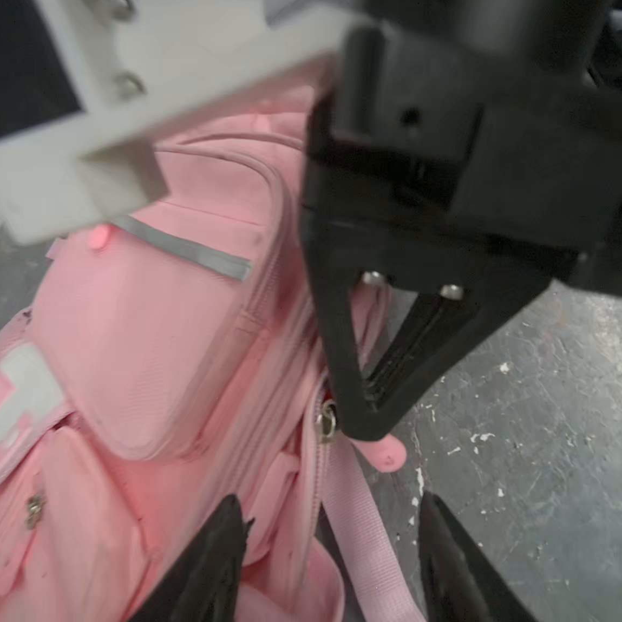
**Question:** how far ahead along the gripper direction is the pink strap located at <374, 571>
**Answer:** Roughly 4.9 centimetres.

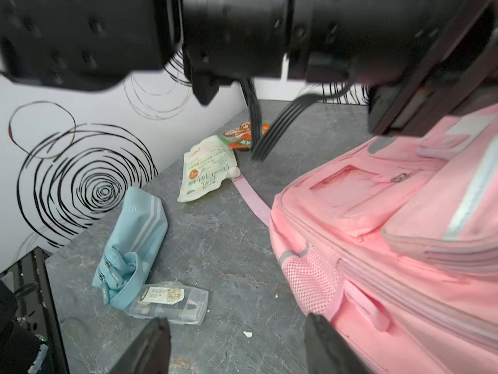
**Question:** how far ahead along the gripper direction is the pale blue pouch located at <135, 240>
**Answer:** Roughly 28.3 centimetres.

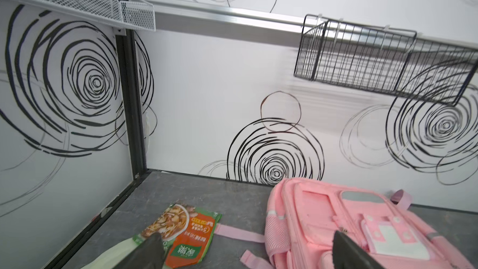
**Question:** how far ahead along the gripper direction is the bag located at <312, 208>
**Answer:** Roughly 23.2 centimetres.

